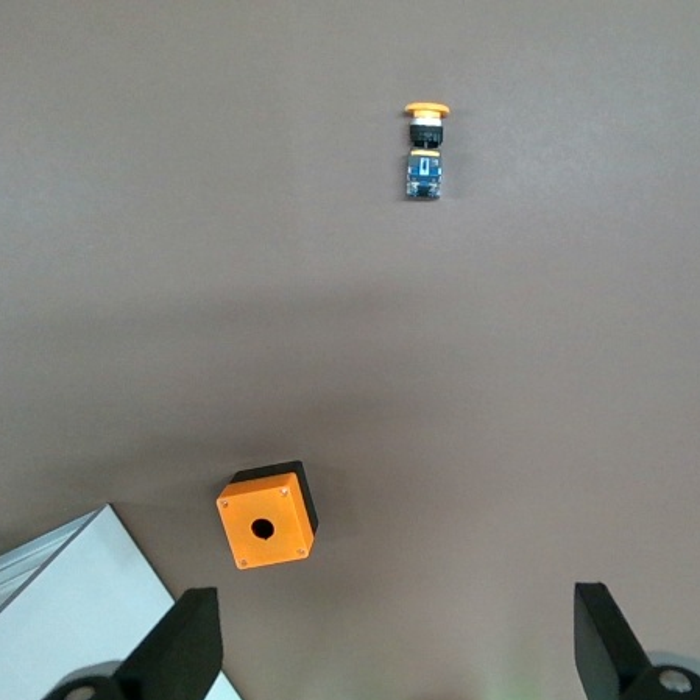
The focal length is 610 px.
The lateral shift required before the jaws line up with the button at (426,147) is 0.5 cm to the right.
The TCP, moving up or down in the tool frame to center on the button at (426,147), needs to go 21.3 cm up.
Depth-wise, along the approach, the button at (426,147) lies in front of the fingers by 37.7 cm.
